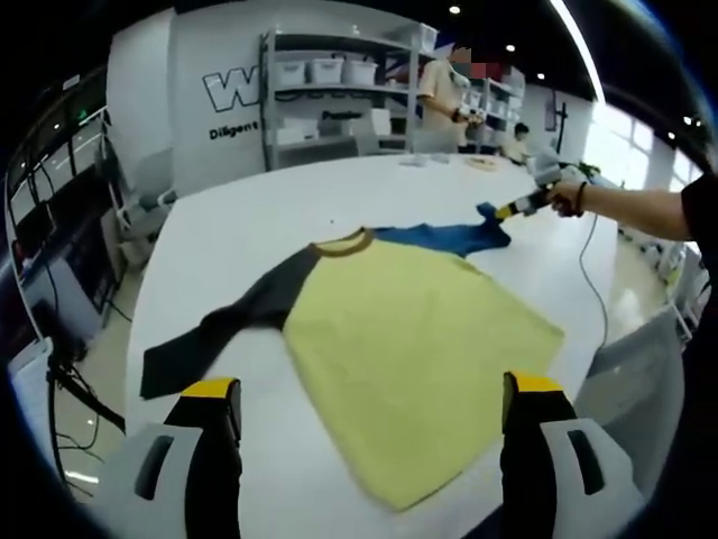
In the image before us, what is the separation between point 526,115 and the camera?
10.911 feet

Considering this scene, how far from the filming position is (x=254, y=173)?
7.366ft

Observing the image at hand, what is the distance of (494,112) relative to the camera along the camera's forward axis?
9.320ft

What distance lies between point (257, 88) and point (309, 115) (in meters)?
0.695

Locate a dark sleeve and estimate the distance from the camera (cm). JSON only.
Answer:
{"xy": [224, 326], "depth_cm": 28.4}

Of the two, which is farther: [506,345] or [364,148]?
[364,148]

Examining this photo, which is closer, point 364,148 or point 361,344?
point 361,344

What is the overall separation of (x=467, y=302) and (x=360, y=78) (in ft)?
7.548

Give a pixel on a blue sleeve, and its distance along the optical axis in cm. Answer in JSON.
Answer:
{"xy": [443, 237], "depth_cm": 49.6}

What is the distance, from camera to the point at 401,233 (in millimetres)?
503

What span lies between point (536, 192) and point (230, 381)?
0.522 meters

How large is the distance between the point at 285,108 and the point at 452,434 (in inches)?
110.55

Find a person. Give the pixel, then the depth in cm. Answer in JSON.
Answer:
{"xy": [443, 97], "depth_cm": 119.8}

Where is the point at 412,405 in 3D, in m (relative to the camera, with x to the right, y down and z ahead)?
(0.052, 0.148, 0.225)

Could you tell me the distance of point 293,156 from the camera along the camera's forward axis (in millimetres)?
2242

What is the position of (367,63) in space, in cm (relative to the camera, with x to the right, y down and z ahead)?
(2.7, -194.7, 164.1)

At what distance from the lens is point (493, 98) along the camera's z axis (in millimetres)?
2733

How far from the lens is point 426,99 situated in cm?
122.3

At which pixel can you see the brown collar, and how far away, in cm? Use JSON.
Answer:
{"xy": [342, 240], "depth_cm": 47.3}

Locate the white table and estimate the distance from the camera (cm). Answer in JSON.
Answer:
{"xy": [258, 202], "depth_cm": 64.7}

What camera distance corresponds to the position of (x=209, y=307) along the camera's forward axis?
32.5 centimetres

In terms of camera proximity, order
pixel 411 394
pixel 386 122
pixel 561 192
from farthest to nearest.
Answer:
1. pixel 386 122
2. pixel 561 192
3. pixel 411 394
